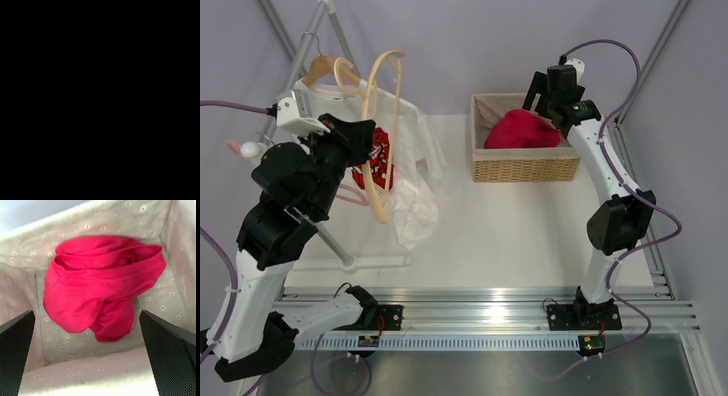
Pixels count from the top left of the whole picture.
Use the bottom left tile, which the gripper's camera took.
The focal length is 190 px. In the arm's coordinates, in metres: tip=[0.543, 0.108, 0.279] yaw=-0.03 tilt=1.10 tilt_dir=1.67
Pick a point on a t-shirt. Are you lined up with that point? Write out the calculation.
T-shirt: at (95, 289)
Spot straight below the gripper: (114, 324)
Error right in the picture ~ -0.027 m
Error up in the picture ~ 0.059 m
Picture right, in the arm's axes = (cos(yaw), sin(yaw)) = (cos(-0.03), sin(-0.03)) = (1.000, -0.030)
Picture up, in the arm's axes = (-sin(yaw), cos(yaw)) = (0.030, 1.000)
Move = error right * picture right + error up * picture up = -0.027 * (1.000, -0.030) + 0.059 * (0.030, 1.000) = (-0.025, 0.060) m
Goal = tip + move = (0.543, 0.108) + (-0.025, 0.060) = (0.518, 0.168) m
Distance to move = sqrt((-0.025)**2 + 0.060**2) = 0.065 m
Lined up (within 0.02 m)? 0.065 >= 0.02, so no
